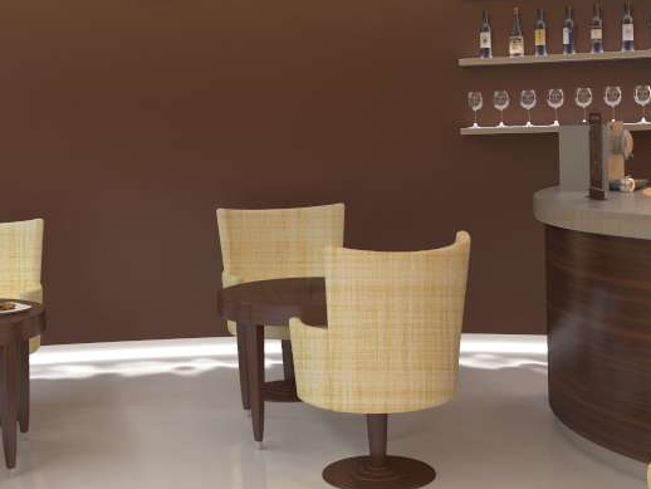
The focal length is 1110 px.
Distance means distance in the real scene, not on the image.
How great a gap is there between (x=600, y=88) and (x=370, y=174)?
151 centimetres

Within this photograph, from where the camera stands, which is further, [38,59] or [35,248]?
[38,59]

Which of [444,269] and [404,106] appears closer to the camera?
[444,269]

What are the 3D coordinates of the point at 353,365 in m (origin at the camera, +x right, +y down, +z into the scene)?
(0.11, 0.47, 4.41)

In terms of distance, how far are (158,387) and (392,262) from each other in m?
2.52

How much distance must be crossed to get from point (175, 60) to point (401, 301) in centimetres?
329

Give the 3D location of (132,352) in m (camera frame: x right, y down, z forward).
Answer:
(-1.27, 0.71, 7.33)

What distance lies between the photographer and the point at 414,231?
7172 millimetres

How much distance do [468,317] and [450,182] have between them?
0.86 meters

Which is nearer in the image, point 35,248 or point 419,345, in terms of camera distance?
point 419,345

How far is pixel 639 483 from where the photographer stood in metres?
4.63

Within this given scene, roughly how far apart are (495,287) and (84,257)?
2.63m

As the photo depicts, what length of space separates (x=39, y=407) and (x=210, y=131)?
83.3 inches

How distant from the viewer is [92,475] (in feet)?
15.9

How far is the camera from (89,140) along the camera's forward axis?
277 inches

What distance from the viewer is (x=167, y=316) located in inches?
285

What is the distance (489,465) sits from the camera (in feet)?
16.0

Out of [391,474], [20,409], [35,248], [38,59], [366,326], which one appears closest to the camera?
[366,326]

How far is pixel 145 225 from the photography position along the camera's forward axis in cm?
715

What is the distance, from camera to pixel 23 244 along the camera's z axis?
599 centimetres

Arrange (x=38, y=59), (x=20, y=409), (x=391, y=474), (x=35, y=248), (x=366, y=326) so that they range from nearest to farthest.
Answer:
(x=366, y=326), (x=391, y=474), (x=20, y=409), (x=35, y=248), (x=38, y=59)

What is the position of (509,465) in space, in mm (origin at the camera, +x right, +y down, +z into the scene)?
(784, 941, 4884)

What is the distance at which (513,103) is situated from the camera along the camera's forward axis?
6.97m
